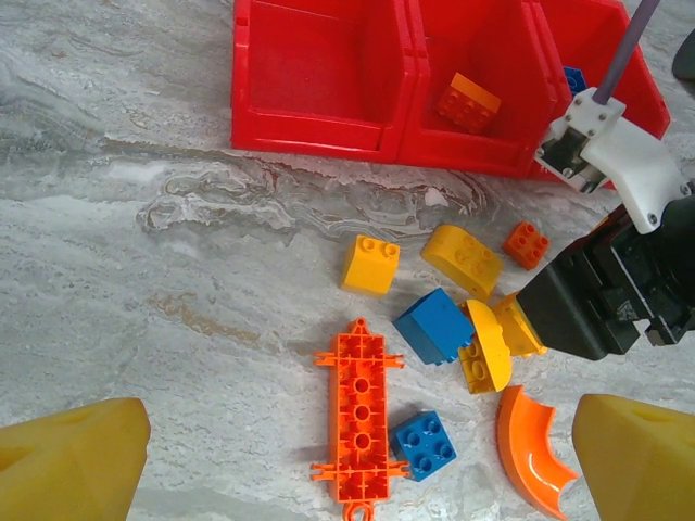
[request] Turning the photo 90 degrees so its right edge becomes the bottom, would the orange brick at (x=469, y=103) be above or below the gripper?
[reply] below
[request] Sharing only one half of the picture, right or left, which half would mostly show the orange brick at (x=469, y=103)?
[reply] right
